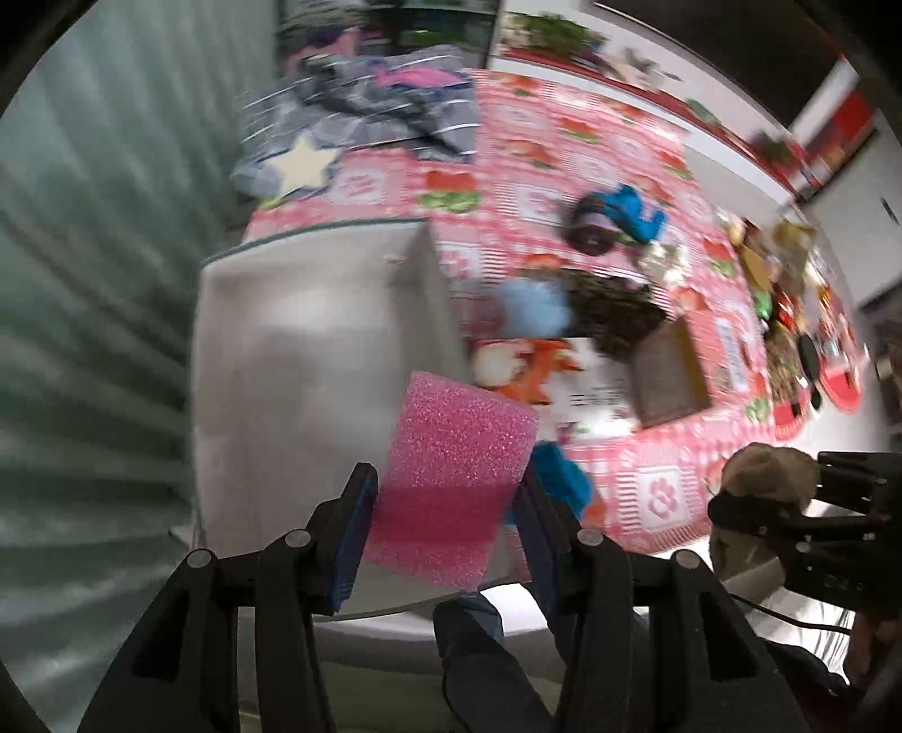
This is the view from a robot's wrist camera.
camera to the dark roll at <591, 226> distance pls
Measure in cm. 35.7 cm.
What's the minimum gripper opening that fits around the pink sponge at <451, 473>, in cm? 4.4 cm.
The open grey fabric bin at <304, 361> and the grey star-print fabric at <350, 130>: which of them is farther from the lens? The grey star-print fabric.
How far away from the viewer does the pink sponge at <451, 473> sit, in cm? 11.6 cm.
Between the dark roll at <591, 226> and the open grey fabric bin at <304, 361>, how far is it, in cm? 35.3 cm.
